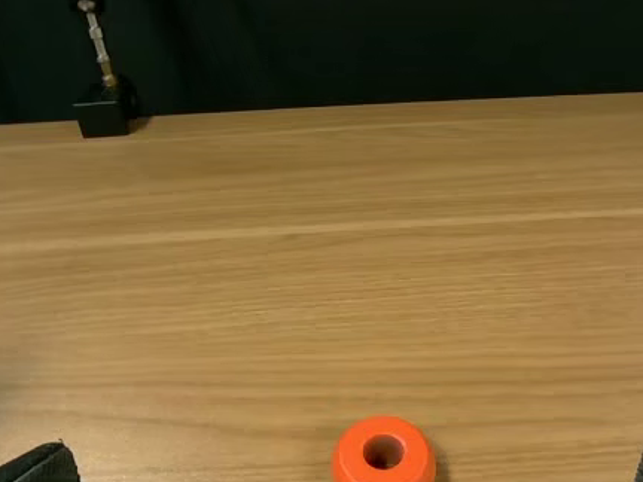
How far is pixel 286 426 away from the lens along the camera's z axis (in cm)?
27.7

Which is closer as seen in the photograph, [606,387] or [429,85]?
[606,387]

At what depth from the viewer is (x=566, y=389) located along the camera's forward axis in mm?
281

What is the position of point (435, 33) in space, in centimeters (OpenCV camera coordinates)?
(12.9, -23.4, 65.4)

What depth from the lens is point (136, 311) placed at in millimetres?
357

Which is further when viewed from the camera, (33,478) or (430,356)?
(430,356)

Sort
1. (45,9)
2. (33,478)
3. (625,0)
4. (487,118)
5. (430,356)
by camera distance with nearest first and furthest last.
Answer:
(33,478)
(430,356)
(487,118)
(625,0)
(45,9)

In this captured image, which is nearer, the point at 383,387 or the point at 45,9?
the point at 383,387

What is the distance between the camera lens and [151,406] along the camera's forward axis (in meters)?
0.294

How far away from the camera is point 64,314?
0.361 m

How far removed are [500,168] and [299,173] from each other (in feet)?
0.550

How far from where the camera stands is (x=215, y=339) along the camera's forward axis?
1.086 ft

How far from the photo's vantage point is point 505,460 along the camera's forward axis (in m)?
0.250

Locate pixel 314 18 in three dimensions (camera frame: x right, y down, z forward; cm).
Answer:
(-0.7, -25.0, 66.0)

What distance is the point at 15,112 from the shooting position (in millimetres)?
738

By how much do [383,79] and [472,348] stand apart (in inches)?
17.84

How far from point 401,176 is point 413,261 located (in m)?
0.119

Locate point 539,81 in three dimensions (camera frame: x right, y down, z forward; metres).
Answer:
(0.255, -0.187, 0.668)

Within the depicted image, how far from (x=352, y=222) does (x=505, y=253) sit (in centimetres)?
11.1

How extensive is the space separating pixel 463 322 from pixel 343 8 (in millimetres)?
449

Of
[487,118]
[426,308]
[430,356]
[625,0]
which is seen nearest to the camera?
[430,356]

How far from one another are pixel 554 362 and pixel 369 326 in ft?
0.335

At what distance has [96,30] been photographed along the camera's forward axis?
580 millimetres
